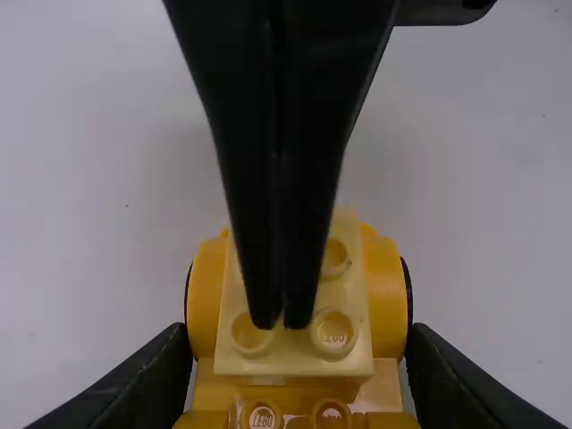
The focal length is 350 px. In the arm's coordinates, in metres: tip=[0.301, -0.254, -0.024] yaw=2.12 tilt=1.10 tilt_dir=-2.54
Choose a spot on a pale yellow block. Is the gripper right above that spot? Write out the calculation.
Pale yellow block: at (291, 359)
Where the gripper would land: (295, 344)
Gap right in the picture ≈ 0.001 m
Gap up in the picture ≈ -0.009 m
Picture right, in the arm's axes = (cos(yaw), sin(yaw)) = (cos(2.12), sin(2.12)) = (-0.522, 0.853)
Picture up, in the arm's axes = (-sin(yaw), cos(yaw)) = (-0.853, -0.522)
Move = gap right × picture right + gap up × picture up = 0.001 × (-0.522, 0.853) + (-0.009) × (-0.853, -0.522) = (0.007, 0.006) m
Goal = tip + move = (0.301, -0.254) + (0.007, 0.006) = (0.308, -0.248) m
Distance to move = √(0.007² + 0.006²) = 0.009 m
Lined up (within 0.02 m)? 0.009 < 0.02, so yes
